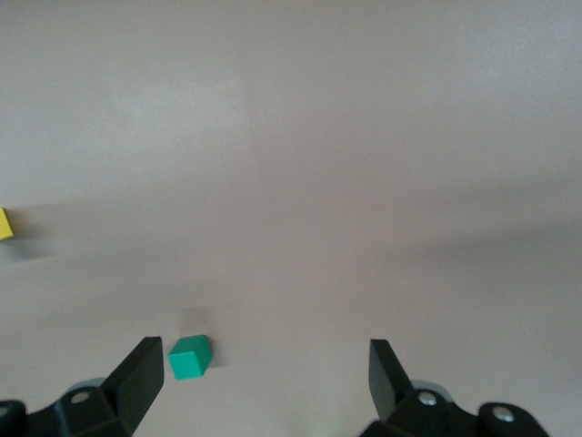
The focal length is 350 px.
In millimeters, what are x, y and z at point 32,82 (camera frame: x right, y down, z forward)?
(-394, -207, 526)

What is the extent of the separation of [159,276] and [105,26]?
1.248 ft

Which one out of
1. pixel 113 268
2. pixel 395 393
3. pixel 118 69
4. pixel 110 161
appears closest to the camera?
pixel 395 393

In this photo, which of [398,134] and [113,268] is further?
[113,268]

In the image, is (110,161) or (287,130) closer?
(287,130)

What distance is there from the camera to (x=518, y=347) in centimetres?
54.1

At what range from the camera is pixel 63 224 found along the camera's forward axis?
0.578m

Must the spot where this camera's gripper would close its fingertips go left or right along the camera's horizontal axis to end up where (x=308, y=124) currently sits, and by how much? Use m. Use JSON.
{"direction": "right", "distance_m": 0.033}

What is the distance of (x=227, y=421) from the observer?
63.8cm

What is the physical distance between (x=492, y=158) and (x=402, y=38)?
0.203m

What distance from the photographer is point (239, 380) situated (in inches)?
24.16

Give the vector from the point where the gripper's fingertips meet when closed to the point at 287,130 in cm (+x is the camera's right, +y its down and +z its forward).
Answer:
(0.3, -18.7, 33.9)

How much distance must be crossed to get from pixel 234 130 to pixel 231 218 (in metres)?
0.132

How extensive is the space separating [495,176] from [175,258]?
49.5cm

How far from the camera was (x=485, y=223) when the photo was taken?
0.503m

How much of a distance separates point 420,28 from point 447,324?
0.428 metres

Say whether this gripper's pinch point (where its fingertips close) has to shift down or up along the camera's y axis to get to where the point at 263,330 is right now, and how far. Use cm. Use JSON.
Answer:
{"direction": "down", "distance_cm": 12.5}

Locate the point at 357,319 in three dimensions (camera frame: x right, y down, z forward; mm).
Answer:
(103, 158, 560)

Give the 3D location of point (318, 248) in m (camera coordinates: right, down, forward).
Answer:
(0.039, 0.044, 0.540)

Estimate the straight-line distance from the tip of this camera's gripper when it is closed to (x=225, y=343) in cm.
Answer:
47.2

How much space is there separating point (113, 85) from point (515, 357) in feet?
2.428

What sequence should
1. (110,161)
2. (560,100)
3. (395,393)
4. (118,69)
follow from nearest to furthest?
(395,393) < (560,100) < (118,69) < (110,161)

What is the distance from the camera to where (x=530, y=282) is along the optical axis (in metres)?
0.515

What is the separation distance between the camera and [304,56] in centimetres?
47.7

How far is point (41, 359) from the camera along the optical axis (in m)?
0.649

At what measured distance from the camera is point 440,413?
0.322 ft

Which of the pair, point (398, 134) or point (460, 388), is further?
point (460, 388)
